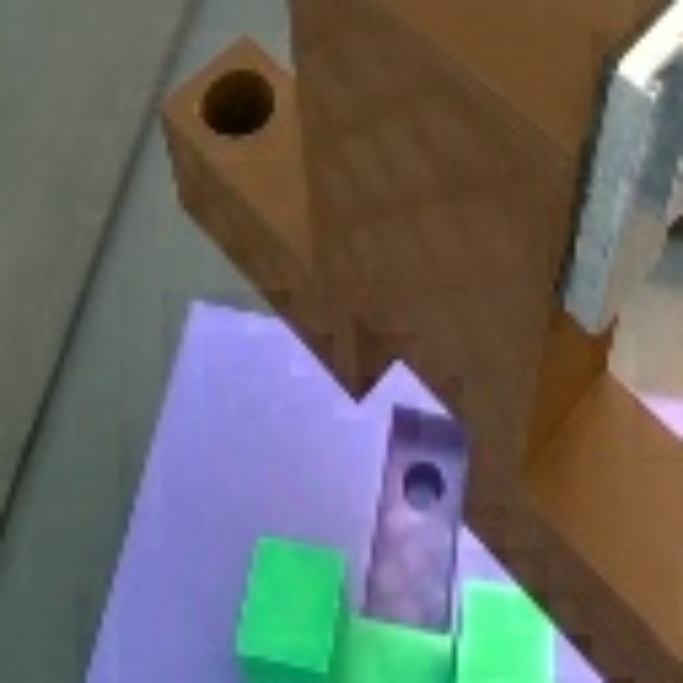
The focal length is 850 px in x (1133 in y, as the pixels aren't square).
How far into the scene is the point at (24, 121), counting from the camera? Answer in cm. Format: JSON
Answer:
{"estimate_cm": 44.7}
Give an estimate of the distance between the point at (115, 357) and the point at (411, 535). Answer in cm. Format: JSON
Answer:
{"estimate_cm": 17.7}
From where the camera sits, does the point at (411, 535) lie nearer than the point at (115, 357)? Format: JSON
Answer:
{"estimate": true}
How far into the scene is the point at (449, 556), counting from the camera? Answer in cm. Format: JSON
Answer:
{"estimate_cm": 36.0}
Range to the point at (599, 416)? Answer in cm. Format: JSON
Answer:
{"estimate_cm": 18.6}
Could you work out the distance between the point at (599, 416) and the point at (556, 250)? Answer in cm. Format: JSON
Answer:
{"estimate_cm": 6.4}
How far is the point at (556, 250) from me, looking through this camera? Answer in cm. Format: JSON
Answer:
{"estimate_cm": 13.2}
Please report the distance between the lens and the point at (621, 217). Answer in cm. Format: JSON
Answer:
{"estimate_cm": 12.0}
